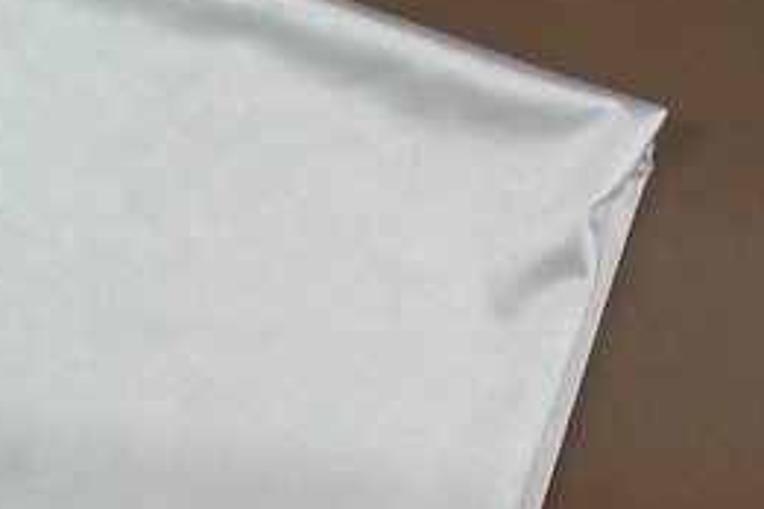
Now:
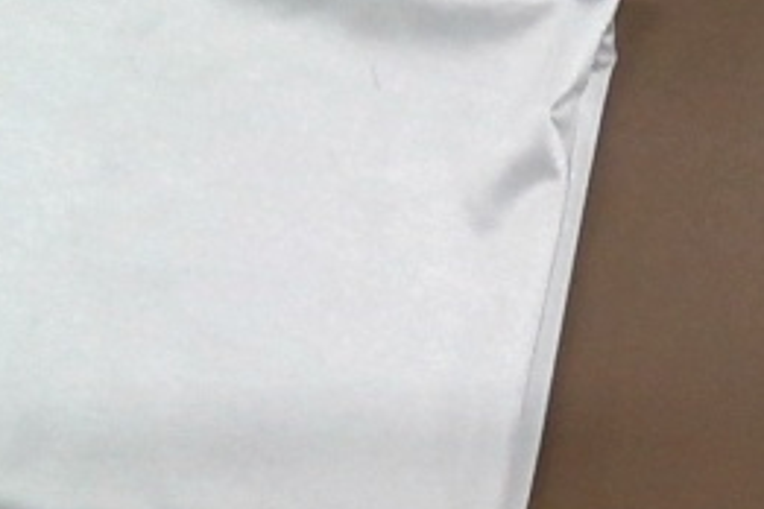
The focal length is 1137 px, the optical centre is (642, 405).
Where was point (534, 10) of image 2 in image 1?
[583, 114]
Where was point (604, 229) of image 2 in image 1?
[622, 330]
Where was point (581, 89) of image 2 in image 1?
[617, 194]
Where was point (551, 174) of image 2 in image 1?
[581, 271]
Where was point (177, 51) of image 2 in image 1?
[221, 104]
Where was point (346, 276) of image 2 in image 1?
[362, 345]
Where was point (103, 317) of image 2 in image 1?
[105, 357]
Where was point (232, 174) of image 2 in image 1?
[260, 230]
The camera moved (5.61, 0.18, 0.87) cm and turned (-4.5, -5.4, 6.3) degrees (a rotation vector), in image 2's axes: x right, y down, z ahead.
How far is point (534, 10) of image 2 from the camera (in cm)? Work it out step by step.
Same point in image 1: (583, 114)
Lens distortion: small
Corrected for the turn = (583, 114) rotated by (4.5, 5.4, -6.3) degrees = (653, 20)
Shift in x = 653 - 534 = 119 px
Pixels from centre = 653 - 642 = 11 px
Depth = (focal length * move right - pixels from centre * move ahead) / shift = (1137 * 5.61 - 11 * 0.87) / 119 = (6378.57 - 9.57) / 119 = 6369 / 119 = 53.5 cm
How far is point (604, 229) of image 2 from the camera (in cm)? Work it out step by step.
Same point in image 1: (622, 330)
Lens distortion: small
Corrected for the turn = (622, 330) rotated by (4.5, 5.4, -6.3) degrees = (716, 236)
Shift in x = 716 - 604 = 112 px
Pixels from centre = 716 - 642 = 74 px
Depth = (focal length * move right - pixels from centre * move ahead) / shift = (1137 * 5.61 - 74 * 0.87) / 112 = (6378.57 - 64.38) / 112 = 6314.19 / 112 = 56.4 cm
